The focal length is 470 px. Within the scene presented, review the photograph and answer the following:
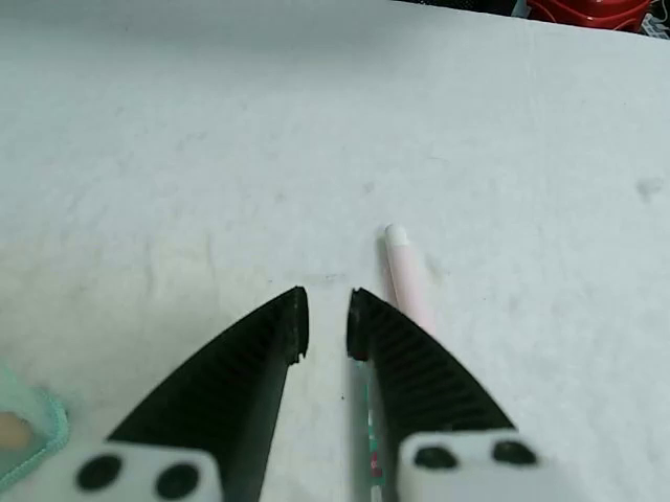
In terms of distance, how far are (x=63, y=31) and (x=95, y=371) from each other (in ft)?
1.08

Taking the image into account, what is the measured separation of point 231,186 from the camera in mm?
333

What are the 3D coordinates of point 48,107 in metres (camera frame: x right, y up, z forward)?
(-0.227, 0.110, 0.361)

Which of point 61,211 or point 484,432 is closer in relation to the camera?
point 484,432

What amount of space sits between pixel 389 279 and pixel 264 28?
29.1 cm

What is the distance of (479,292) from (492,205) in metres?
0.08

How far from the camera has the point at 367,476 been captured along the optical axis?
0.762 ft

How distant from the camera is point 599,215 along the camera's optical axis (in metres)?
0.35

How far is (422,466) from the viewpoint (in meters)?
0.08

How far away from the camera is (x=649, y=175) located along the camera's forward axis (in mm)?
378

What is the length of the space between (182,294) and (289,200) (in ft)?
0.32

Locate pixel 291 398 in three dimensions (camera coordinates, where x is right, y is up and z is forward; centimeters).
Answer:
(-2.9, -7.8, 25.1)

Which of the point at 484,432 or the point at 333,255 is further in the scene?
the point at 333,255

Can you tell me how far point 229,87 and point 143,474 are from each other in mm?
366

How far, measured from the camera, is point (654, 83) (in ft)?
1.49

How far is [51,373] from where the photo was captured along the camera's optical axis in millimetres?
248

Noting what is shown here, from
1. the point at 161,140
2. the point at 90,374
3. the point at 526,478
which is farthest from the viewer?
the point at 161,140

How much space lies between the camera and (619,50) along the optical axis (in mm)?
483

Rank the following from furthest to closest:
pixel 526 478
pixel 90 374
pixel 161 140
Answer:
pixel 161 140 > pixel 90 374 > pixel 526 478

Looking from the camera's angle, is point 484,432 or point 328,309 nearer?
point 484,432

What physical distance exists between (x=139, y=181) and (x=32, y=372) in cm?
14.0

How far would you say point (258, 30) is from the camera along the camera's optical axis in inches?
17.49

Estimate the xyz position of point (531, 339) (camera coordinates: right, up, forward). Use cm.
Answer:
(11.1, -5.3, 28.4)
